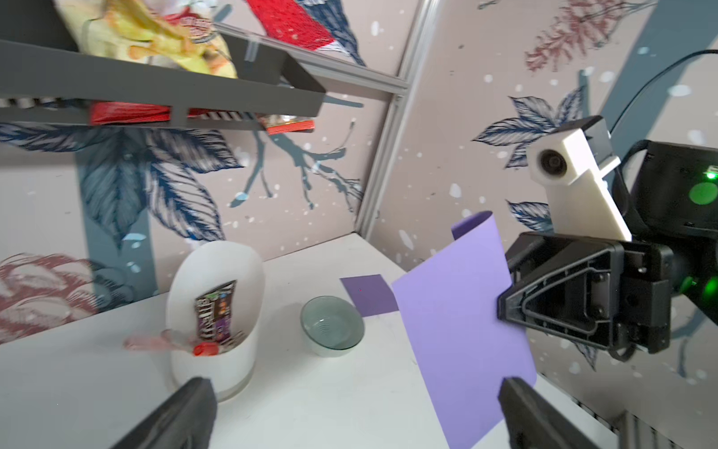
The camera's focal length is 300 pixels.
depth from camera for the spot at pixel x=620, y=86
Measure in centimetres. Somewhere near 53.9 centimetres.
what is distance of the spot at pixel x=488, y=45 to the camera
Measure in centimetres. 66.2 centimetres.
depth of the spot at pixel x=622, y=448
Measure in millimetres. Roughly 552 millimetres.
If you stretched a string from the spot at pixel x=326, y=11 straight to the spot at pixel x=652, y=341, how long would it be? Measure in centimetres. Straight line: 63.4 centimetres.
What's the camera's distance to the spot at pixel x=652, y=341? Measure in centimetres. Around 19.0 centimetres.
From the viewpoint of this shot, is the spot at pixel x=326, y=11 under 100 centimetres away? yes
